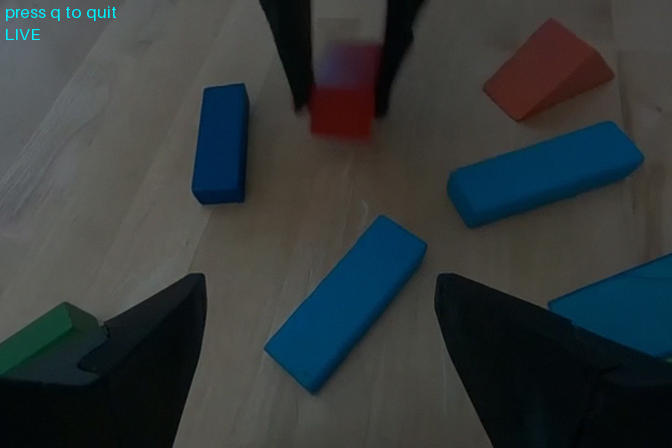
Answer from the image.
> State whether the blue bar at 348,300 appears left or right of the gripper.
Right
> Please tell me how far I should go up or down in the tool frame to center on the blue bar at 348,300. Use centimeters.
2.6 cm down
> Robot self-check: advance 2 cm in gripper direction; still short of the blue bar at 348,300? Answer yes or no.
Yes
